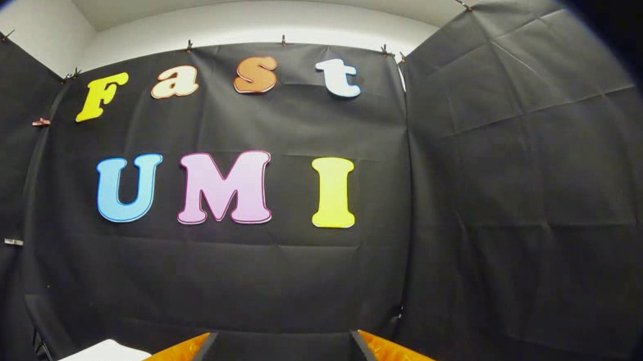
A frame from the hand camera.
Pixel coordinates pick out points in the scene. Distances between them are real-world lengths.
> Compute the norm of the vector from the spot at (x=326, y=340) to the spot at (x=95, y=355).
880 millimetres
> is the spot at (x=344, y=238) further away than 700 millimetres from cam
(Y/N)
Y
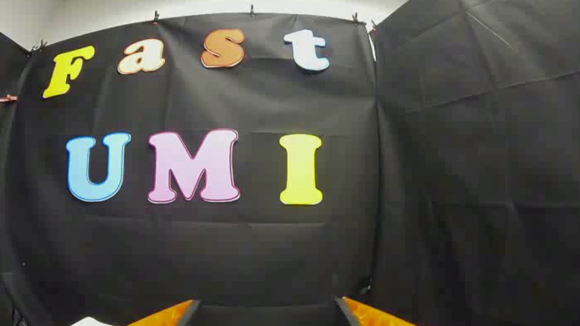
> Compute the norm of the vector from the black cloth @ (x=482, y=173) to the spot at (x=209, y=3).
1504 millimetres
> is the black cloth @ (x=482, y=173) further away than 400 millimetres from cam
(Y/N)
Y
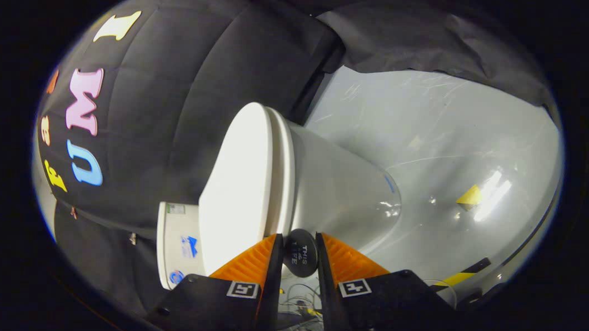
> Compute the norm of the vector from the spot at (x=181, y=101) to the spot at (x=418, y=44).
975 millimetres
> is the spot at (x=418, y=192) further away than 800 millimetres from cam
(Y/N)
N
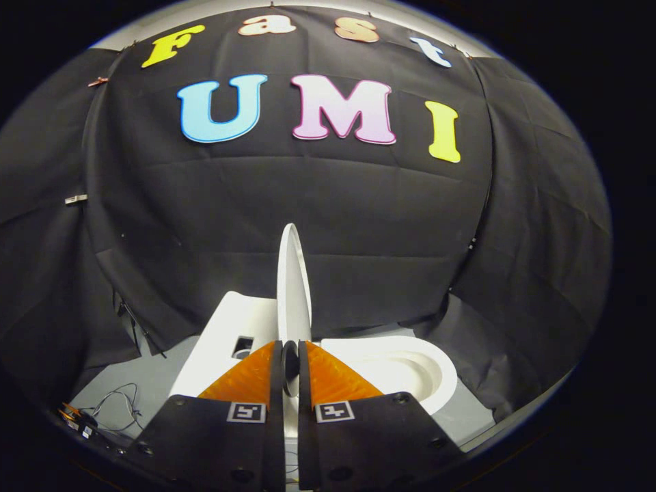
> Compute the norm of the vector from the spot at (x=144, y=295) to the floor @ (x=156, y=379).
610 millimetres
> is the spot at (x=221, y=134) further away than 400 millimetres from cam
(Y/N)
Y
